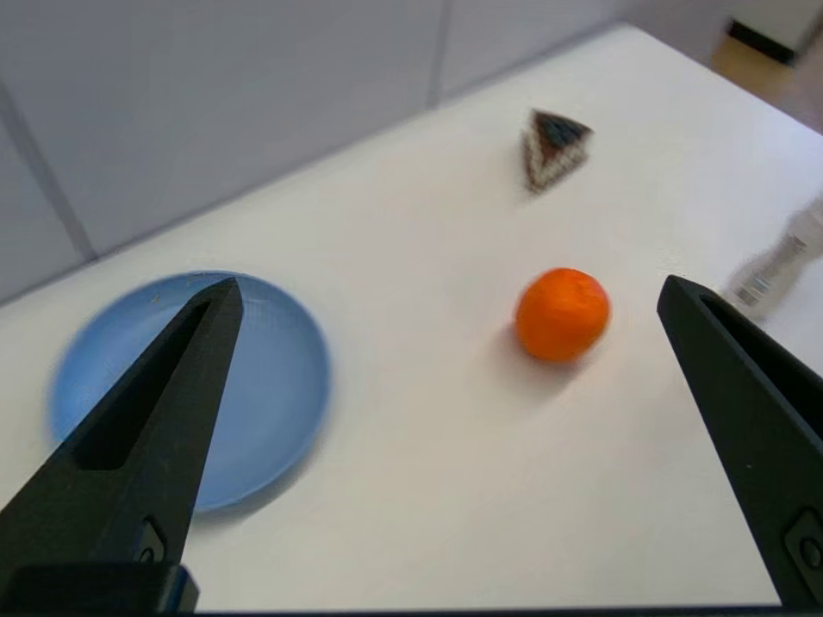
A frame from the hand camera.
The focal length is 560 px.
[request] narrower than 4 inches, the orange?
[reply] yes
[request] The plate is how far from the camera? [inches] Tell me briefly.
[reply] 17.3 inches, roughly.
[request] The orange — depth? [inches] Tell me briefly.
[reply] Close to 16.8 inches.
